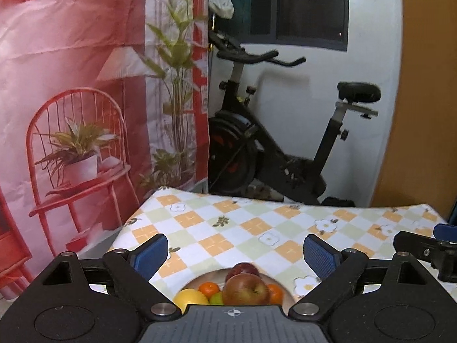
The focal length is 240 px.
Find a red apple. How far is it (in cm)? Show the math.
Pixel: (242, 267)
Opposite edges: (227, 273), (256, 267)
Apparent span = √((256 - 227)² + (273 - 267)²) = 30 px
True span ≈ 4.6 cm
Distance = focal length × true span / apparent span = 240 × 4.6 / 30 = 36.8 cm
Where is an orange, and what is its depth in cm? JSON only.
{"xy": [207, 287], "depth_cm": 35.2}
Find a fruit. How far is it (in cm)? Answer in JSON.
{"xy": [243, 289], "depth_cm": 28.1}
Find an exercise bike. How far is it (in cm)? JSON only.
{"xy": [245, 153], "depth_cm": 133.2}
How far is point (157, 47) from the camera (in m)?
0.851
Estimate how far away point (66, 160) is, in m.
0.678
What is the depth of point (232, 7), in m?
1.377
